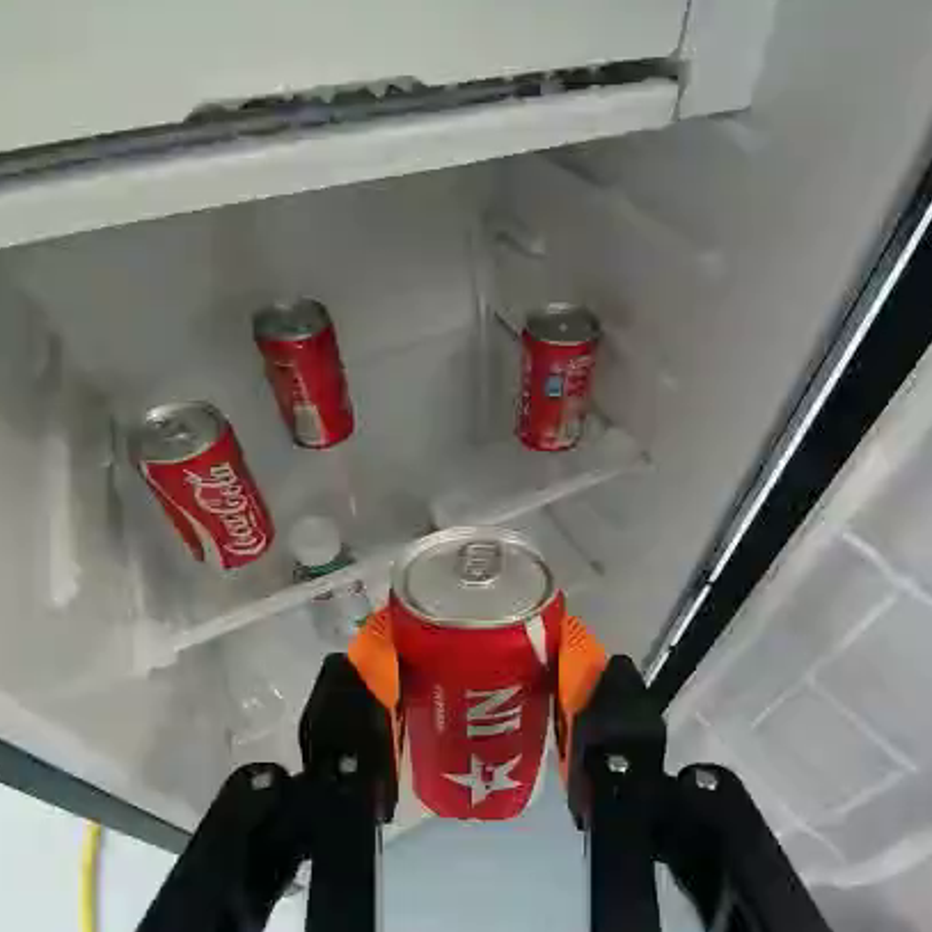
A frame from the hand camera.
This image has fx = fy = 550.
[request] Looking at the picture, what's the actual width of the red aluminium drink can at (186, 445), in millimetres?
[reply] roughly 51 mm
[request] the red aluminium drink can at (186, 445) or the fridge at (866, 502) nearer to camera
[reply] the fridge
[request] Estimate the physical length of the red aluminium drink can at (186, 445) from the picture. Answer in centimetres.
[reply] roughly 10.7 cm
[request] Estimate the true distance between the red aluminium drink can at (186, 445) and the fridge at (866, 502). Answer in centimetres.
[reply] roughly 34.7 cm
